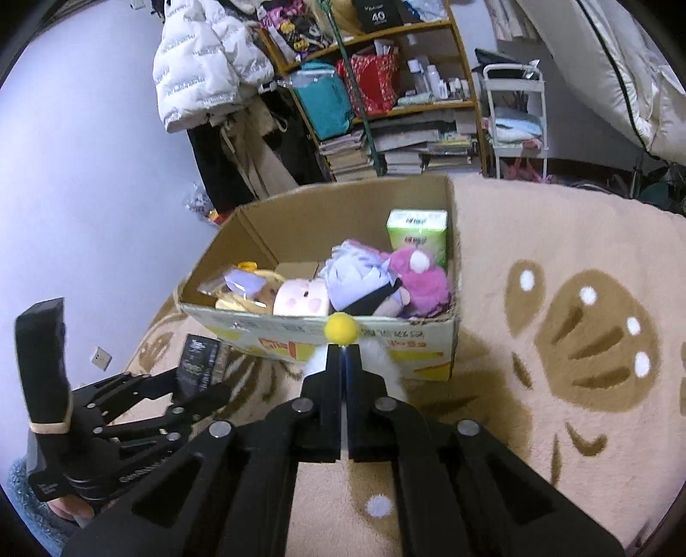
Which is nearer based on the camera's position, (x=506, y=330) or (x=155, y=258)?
(x=506, y=330)

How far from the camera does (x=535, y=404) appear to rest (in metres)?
0.158

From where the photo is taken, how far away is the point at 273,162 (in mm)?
1052

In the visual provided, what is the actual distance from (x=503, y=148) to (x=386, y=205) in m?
0.717

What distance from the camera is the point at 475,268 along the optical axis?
0.267 meters

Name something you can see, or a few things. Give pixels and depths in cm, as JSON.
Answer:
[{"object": "beige patterned rug", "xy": [558, 386], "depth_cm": 15.7}, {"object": "lilac card", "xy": [249, 283], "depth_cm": 24.6}]

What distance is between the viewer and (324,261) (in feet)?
1.121

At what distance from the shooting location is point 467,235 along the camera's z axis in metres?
0.304

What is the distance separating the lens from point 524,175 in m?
0.841

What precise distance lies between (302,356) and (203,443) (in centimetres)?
17.7

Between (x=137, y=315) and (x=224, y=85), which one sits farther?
(x=137, y=315)

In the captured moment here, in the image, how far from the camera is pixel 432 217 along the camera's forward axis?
0.219m

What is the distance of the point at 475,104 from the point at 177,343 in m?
1.087

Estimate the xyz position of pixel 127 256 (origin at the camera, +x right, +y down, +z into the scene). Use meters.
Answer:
(-0.970, -0.128, 0.901)

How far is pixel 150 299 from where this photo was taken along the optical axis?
1.022 meters

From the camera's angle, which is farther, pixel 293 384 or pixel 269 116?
pixel 269 116

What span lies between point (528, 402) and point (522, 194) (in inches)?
12.14

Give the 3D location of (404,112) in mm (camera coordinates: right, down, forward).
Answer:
(235, -643, 819)
